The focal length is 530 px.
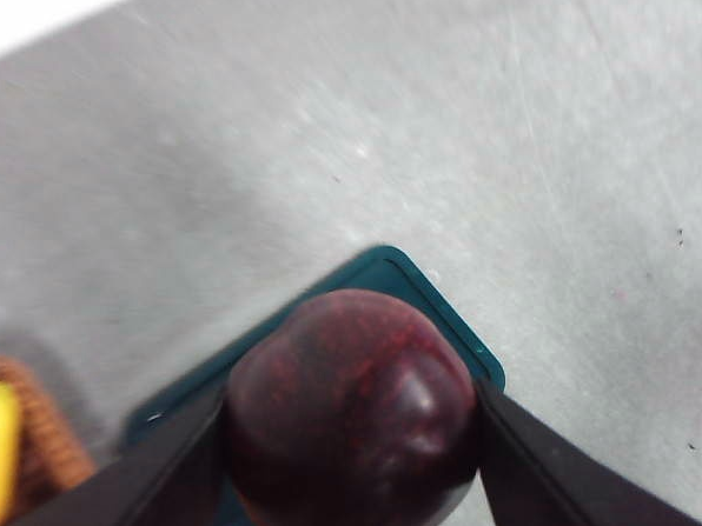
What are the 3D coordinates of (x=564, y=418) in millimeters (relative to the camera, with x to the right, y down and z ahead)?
(174, 127, 434)

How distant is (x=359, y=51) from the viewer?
1.833ft

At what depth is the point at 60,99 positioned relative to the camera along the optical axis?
502mm

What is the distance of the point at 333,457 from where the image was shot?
0.096 meters

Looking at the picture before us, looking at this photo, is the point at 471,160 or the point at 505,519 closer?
the point at 505,519

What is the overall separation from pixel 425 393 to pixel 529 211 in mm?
440

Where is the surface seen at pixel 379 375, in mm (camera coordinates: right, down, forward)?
(5, 22, 101)

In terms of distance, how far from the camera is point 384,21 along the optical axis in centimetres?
57.6

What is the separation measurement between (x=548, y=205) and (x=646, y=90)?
0.639ft

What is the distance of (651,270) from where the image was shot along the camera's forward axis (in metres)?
0.494

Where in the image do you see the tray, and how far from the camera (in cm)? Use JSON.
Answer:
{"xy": [439, 301], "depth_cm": 45.6}

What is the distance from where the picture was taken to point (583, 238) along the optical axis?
0.500 meters

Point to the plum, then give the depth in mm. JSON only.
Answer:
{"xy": [351, 427], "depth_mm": 97}

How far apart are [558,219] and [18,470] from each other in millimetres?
477

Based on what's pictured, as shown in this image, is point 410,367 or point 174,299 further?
point 174,299

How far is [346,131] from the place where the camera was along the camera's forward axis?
521mm

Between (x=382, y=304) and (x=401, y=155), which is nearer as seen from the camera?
(x=382, y=304)

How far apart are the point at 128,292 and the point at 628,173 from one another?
1.575ft

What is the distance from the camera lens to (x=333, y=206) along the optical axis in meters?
0.489
